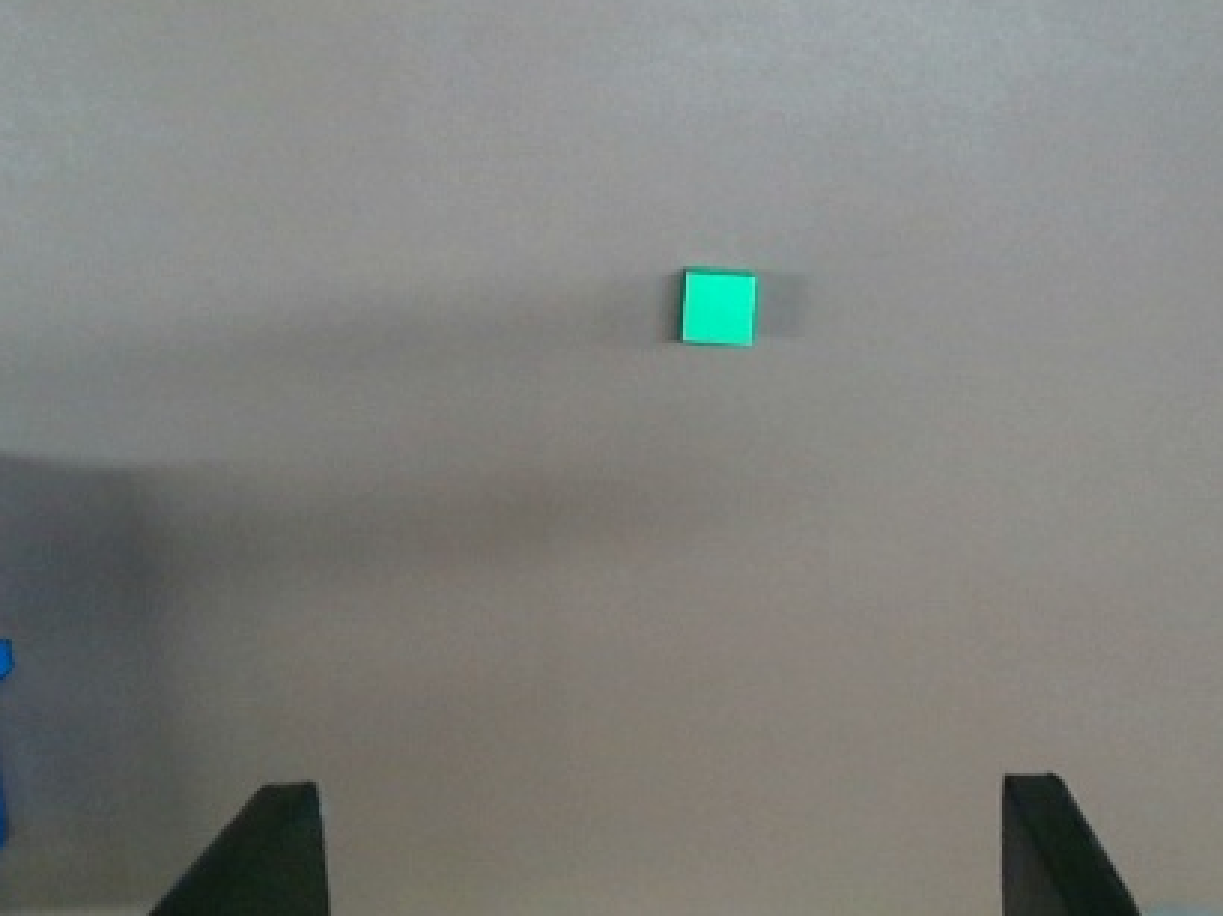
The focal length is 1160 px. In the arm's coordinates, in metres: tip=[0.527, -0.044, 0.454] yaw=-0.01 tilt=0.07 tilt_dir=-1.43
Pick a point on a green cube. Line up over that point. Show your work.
Green cube: pixel (717, 296)
Spot straight below the gripper: (701, 336)
Gap right in the image ≈ 0.009 m
Gap up in the image ≈ 0.020 m
Image right, in the arm's axes = (cos(yaw), sin(yaw)) = (cos(-0.01), sin(-0.01)) = (1.000, -0.010)
Image up, in the arm's axes = (-sin(yaw), cos(yaw)) = (0.010, 1.000)
Move = gap right * image right + gap up * image up = 0.009 * (1.000, -0.010) + 0.020 * (0.010, 1.000) = (0.009, 0.020) m
Goal = tip + move = (0.527, -0.044) + (0.009, 0.020) = (0.536, -0.024) m
Length of the move = sqrt(0.009^2 + 0.020^2) = 0.022 m
Lined up before moving (within 0.02 m)? 0.022 >= 0.02, so no
